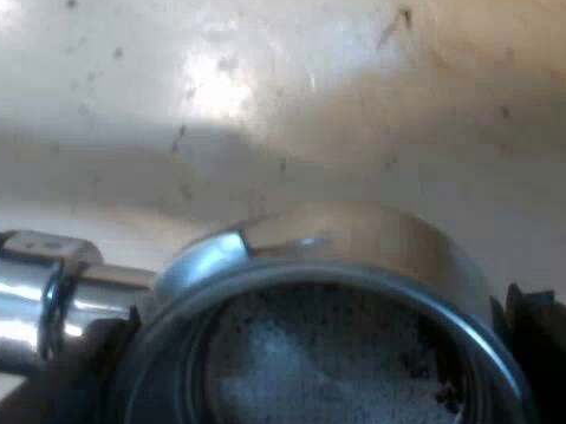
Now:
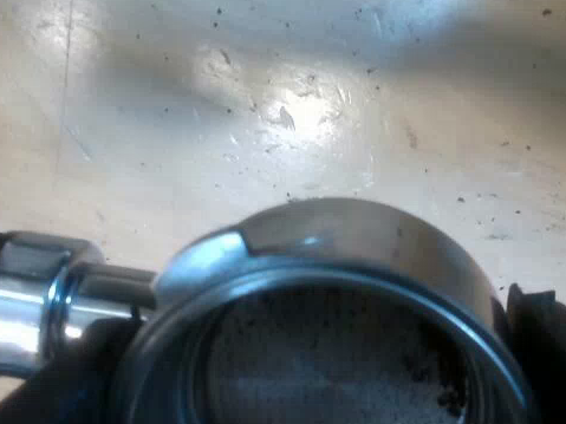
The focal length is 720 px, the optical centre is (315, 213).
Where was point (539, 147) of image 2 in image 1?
out of view
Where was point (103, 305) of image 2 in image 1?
moved
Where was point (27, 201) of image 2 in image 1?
out of view
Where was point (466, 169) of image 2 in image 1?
hidden
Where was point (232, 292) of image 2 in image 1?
moved
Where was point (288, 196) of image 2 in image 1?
hidden
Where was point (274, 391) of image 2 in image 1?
moved
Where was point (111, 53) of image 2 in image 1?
[11, 162]
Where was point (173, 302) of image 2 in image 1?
on the gripper
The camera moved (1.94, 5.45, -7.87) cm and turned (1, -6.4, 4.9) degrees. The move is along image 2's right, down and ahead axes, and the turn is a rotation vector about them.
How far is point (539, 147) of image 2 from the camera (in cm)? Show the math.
In image 1: out of view, so can't triangulate
Estimated depth ~ 23.7 cm
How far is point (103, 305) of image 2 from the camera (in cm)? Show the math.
In image 1: it moved, so can't triangulate
Estimated depth ~ 12.1 cm
